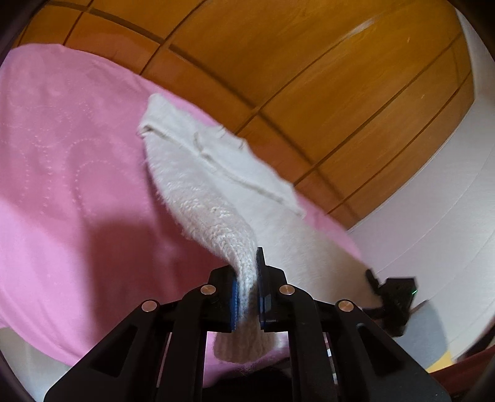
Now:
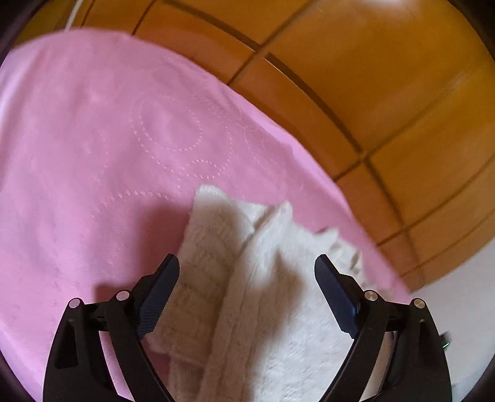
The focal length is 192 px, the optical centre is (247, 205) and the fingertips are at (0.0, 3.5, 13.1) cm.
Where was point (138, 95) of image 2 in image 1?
[81, 89]
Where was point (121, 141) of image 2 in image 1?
[77, 115]
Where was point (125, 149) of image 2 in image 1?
[80, 119]
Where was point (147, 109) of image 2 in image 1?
[88, 97]
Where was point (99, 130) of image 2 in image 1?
[63, 110]
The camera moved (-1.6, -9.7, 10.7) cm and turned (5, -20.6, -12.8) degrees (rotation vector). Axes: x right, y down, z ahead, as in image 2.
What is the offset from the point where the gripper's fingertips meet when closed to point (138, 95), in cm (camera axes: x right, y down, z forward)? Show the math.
In image 1: (81, 89)
Lens distortion: too large to triangulate
Depth ~ 19.8 cm
Right of the camera ~ -15.0 cm
Down from the camera ~ -15.2 cm
Offset = (right, down, depth) - fingertips = (-15.0, -15.2, 19.8) - (0.0, 3.5, 13.1) = (-15.0, -18.7, 6.7) cm
Would the fingertips close on that exact spot? no
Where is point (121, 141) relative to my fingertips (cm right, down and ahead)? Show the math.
In image 1: (77, 115)
Lens distortion: too large to triangulate
Depth ~ 15.3 cm
Right of the camera ~ -12.7 cm
Down from the camera ~ -6.5 cm
Offset = (right, down, depth) - fingertips = (-12.7, -6.5, 15.3) - (0.0, 3.5, 13.1) = (-12.7, -10.0, 2.2) cm
Would the fingertips close on that exact spot? no
